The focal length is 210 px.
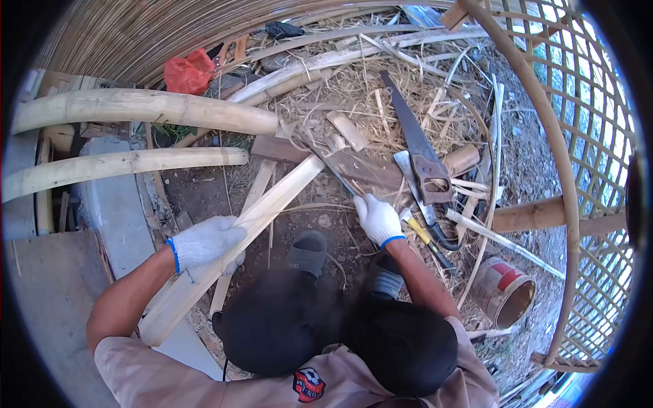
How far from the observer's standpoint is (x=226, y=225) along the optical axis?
321 millimetres

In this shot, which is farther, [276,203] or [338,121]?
[338,121]

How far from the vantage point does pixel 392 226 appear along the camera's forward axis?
460mm

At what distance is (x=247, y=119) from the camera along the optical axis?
0.518 meters

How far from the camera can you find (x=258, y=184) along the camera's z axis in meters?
0.581

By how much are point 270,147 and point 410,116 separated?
39.3 cm

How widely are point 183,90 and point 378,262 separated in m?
0.809

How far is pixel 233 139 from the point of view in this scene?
599 millimetres

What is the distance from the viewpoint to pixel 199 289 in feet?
0.867

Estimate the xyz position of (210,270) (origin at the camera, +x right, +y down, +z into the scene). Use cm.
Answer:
(-17.9, 11.1, 28.5)

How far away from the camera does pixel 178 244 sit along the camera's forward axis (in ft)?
0.781

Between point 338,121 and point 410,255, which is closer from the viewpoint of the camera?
point 410,255

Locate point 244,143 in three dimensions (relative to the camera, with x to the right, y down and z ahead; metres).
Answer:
(-0.242, -0.176, 0.588)

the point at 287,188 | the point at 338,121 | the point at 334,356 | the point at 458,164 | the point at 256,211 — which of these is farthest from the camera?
the point at 338,121

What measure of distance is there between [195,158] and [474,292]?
2.938ft

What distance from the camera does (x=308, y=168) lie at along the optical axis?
495 mm

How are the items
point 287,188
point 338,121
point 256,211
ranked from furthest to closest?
point 338,121 > point 287,188 > point 256,211

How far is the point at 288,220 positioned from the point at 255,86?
0.426 meters

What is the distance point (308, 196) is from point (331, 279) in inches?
9.96

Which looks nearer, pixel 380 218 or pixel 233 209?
pixel 380 218

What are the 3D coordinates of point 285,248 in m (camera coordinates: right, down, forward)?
(-0.113, 0.141, 0.602)

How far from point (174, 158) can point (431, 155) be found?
25.52 inches

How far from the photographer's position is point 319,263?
0.574 metres
